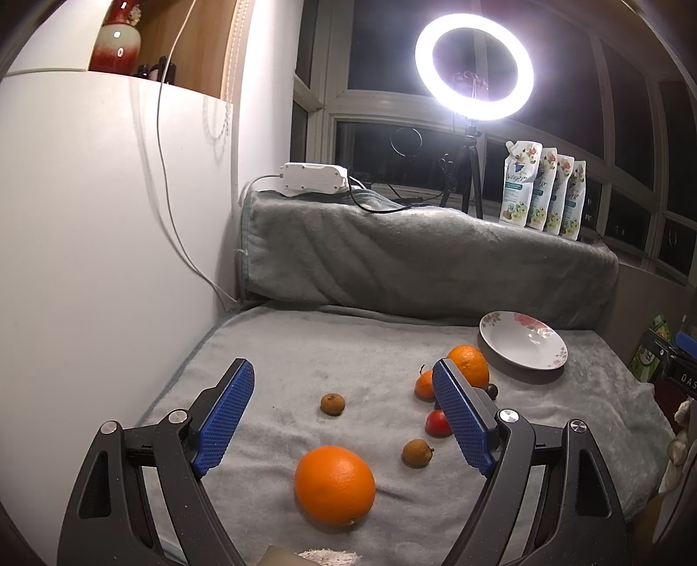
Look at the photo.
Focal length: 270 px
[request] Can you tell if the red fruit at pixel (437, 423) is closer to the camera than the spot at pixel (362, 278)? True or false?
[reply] True.
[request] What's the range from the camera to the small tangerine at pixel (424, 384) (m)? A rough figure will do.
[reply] That's 0.30 m.
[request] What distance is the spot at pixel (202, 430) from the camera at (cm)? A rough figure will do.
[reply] Approximately 7 cm.
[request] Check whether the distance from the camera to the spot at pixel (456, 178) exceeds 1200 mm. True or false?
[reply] False.
